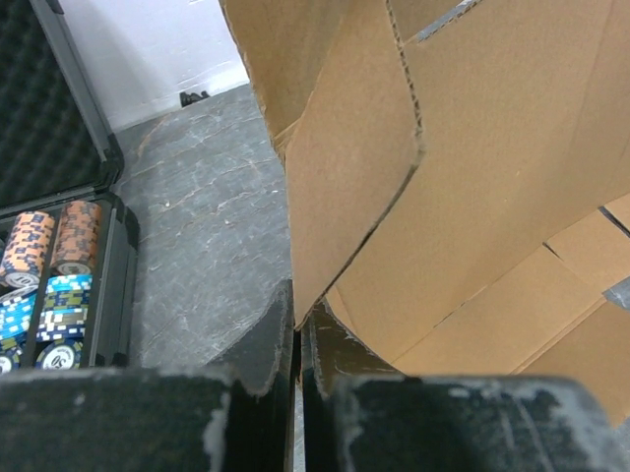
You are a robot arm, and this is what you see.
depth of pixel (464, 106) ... 19.2 cm.
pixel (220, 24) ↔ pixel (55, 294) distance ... 36.5 cm.
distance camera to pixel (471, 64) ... 17.8 cm.
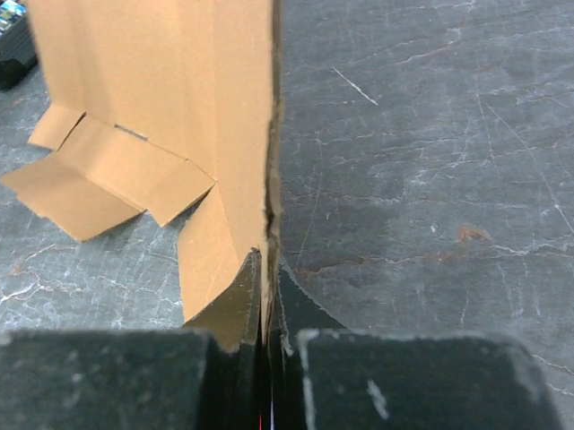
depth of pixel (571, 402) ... 19.7 cm.
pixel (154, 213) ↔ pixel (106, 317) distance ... 9.1 cm.
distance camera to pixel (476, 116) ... 29.4 cm.
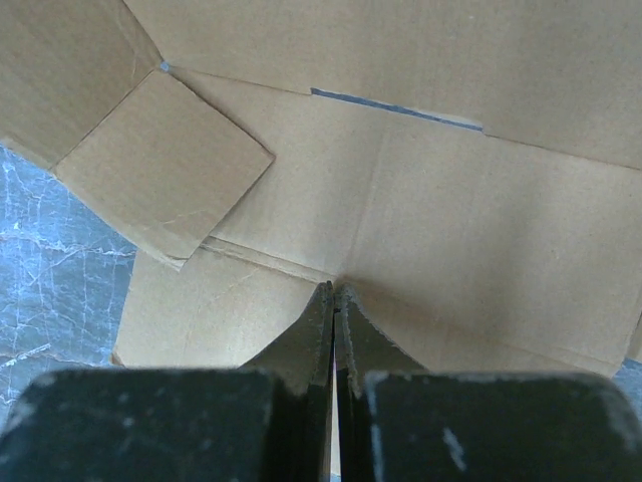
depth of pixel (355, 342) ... 9.1 cm.
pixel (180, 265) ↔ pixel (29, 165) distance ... 9.7 cm.
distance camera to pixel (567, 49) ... 10.4 cm.
